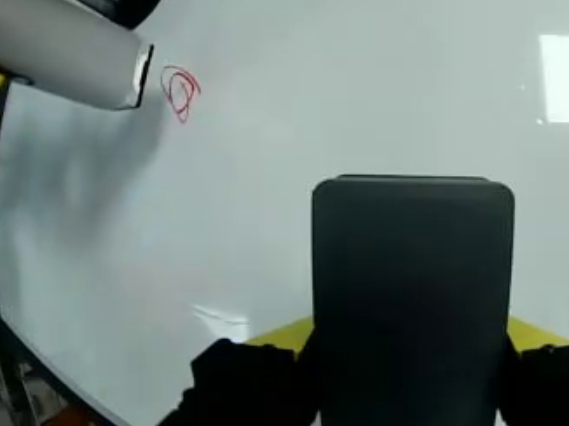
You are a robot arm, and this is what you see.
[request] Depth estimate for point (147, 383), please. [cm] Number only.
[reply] 28
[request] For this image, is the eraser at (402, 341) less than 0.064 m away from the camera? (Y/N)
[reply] N.
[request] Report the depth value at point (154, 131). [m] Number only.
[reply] 0.28
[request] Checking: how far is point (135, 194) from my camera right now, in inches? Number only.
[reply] 11
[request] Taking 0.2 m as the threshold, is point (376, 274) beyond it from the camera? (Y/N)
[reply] N.
